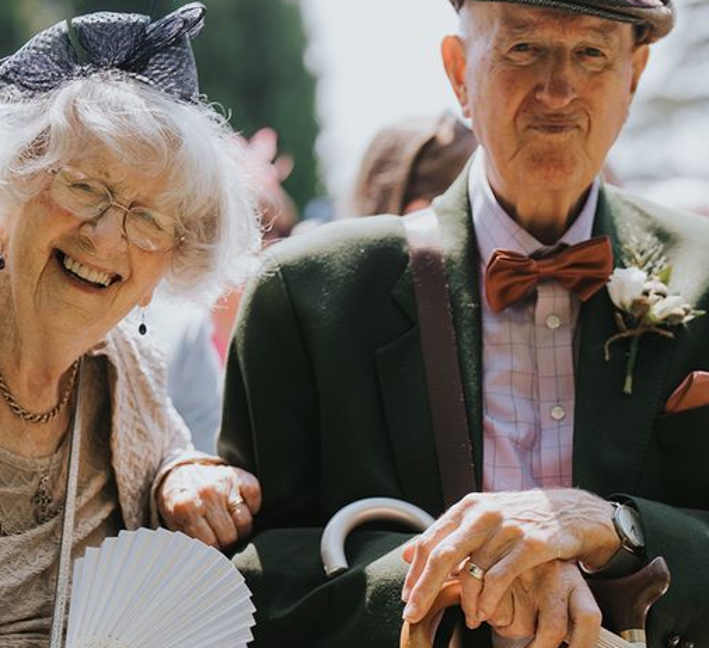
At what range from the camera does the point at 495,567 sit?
7.80 ft

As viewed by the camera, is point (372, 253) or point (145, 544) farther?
point (372, 253)

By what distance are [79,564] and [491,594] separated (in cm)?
78

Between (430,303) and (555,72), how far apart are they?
55cm

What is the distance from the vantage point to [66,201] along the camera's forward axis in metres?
2.66

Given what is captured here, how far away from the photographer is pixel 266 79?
94.0 feet

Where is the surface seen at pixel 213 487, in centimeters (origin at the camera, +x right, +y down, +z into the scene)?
(-30, 34, 285)

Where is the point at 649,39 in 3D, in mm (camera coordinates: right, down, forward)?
(634, -609, 2993)

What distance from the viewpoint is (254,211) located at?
2978 mm

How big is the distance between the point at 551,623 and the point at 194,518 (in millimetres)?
806

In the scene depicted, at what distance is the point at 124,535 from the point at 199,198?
27.7 inches

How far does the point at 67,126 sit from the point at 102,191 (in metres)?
0.14

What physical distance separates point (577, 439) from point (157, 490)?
35.1 inches

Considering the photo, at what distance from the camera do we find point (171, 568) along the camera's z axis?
8.21ft

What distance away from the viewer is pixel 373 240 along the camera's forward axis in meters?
3.07

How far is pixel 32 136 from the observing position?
269 cm

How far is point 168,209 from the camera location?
2.75 metres

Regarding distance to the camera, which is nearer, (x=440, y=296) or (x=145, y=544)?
(x=145, y=544)

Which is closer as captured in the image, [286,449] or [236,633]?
[236,633]

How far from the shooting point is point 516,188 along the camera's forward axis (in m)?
3.03

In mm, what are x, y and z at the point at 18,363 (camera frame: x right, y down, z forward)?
(-674, 80, 2724)
